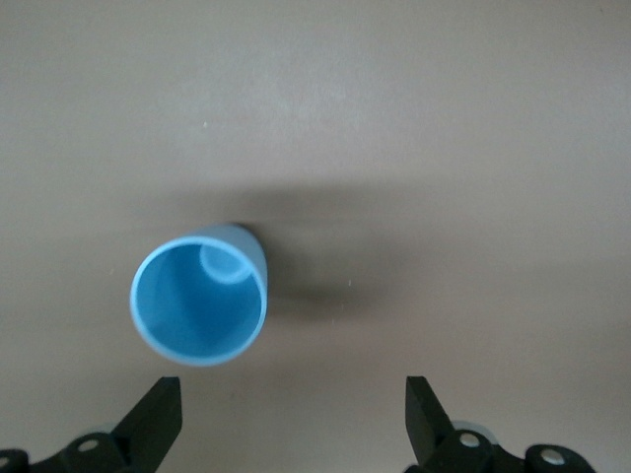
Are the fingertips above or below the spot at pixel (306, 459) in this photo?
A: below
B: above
B
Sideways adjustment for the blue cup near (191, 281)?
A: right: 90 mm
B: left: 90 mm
B
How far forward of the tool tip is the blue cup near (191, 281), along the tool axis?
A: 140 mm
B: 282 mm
A
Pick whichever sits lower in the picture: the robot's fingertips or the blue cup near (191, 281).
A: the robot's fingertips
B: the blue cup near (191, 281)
A
